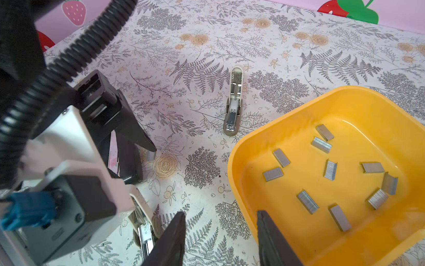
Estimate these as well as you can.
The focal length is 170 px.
proximity winner the spot at pixel (367, 69) vs the spot at pixel (180, 19)	the spot at pixel (367, 69)
distance from camera to the spot at pixel (82, 183)	10.6 centimetres
estimated 3D distance, the spot at pixel (293, 11) to the spot at pixel (119, 0)	52.1 centimetres
the spot at pixel (293, 11)-the spot at pixel (119, 0) closer to camera	the spot at pixel (119, 0)
more distant: the spot at pixel (128, 193) or the spot at pixel (70, 23)	the spot at pixel (70, 23)
